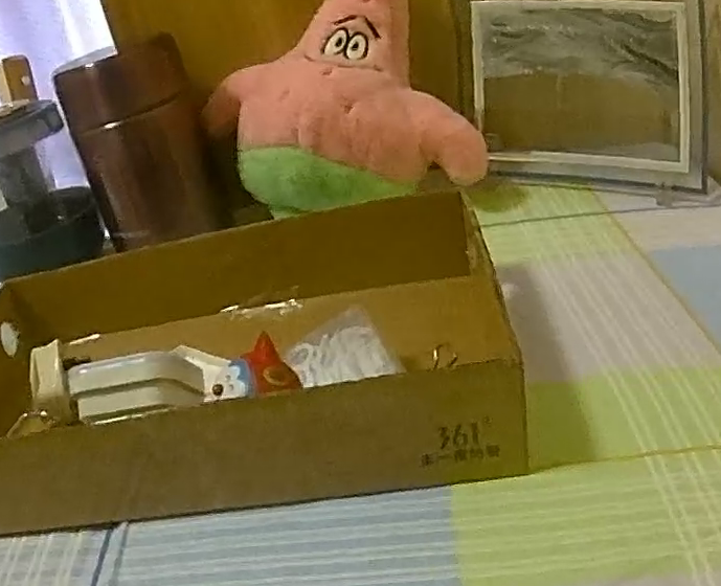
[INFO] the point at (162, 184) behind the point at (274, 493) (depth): 277 millimetres
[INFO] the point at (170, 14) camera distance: 672 millimetres
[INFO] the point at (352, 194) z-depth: 613 millimetres
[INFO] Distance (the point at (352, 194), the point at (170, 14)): 248 millimetres
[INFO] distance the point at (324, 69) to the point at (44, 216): 279 millimetres
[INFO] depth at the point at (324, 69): 608 millimetres
